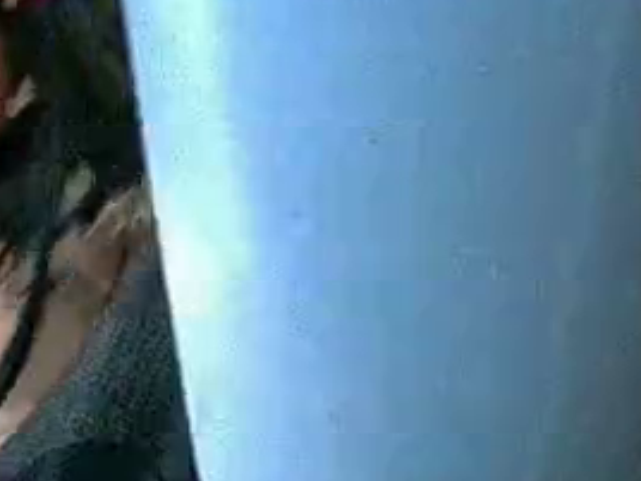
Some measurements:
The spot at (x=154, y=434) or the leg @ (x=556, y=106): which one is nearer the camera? the leg @ (x=556, y=106)
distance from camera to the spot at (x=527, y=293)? 0.048 m
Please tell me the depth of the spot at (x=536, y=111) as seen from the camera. 0.042 m
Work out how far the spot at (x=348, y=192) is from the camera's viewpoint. 0.047 m
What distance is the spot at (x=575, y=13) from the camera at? 0.040 m
